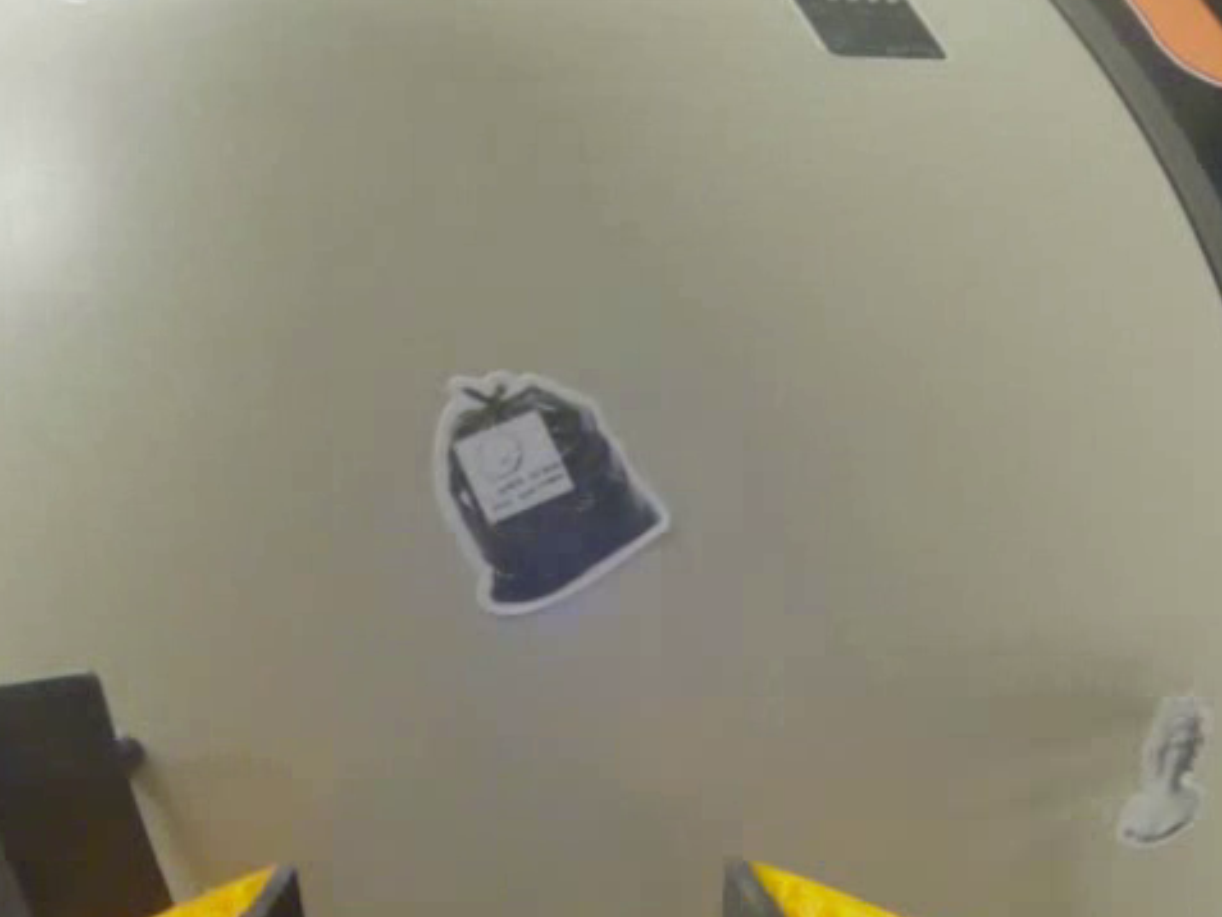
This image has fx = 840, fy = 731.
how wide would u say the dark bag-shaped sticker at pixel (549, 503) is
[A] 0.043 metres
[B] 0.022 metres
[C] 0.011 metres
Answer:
[A]
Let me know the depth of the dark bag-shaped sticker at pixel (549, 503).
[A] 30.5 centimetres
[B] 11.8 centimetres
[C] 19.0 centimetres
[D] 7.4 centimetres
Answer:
[C]
